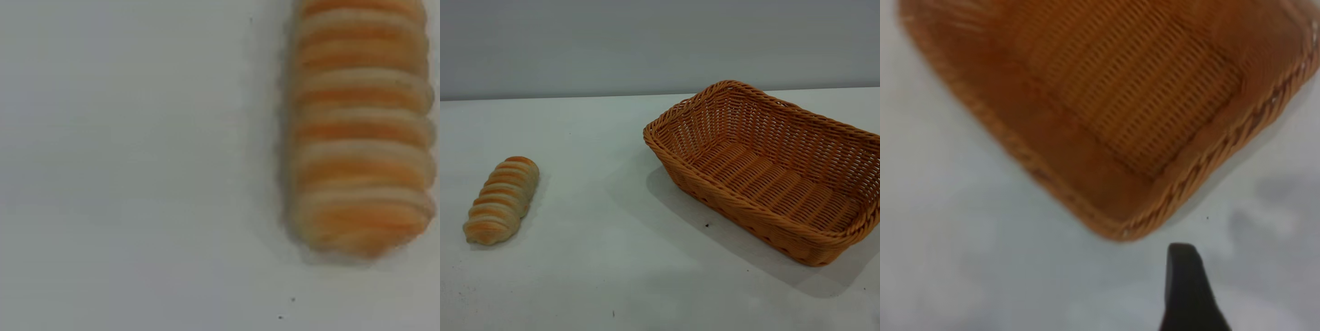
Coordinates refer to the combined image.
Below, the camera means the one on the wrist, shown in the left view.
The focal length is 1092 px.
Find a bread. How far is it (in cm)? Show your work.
Location: (360, 106)
Opposite edges: (283, 106), (432, 106)
Apparent size = 432 - 283 = 149 px
Real size ≈ 6.4 cm
Depth = focal length * real size / apparent size = 1092 * 6.4 / 149 = 46.9 cm
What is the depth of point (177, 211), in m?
0.485
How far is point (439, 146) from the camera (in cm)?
50.8
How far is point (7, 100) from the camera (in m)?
0.503
